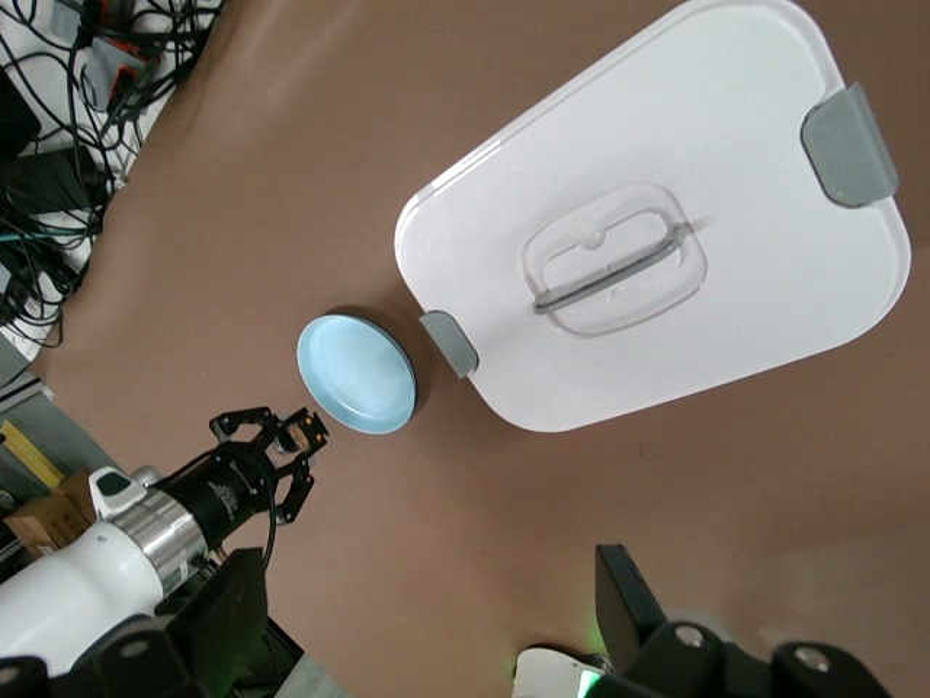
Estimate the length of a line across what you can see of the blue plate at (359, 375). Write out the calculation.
Actual size ≈ 18.6 cm
Edge pixels: (309, 324), (406, 420)
Size in the image = √((406 - 309)² + (420 - 324)²) = 136 px
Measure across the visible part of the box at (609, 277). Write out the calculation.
Actual size ≈ 34.0 cm
Edge pixels: (459, 378), (867, 105)
Size in the image = √((867 - 459)² + (378 - 105)²) = 491 px
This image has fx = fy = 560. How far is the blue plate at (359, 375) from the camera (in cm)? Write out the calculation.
Distance = focal length × actual size / size in the image = 560 × 18.6 / 136 = 76.6 cm
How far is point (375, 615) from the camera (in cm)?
110.4
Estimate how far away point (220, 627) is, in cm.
12.1
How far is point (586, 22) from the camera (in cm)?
47.3
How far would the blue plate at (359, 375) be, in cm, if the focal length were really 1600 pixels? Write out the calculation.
Distance = focal length × actual size / size in the image = 1600 × 18.6 / 136 = 218.8 cm
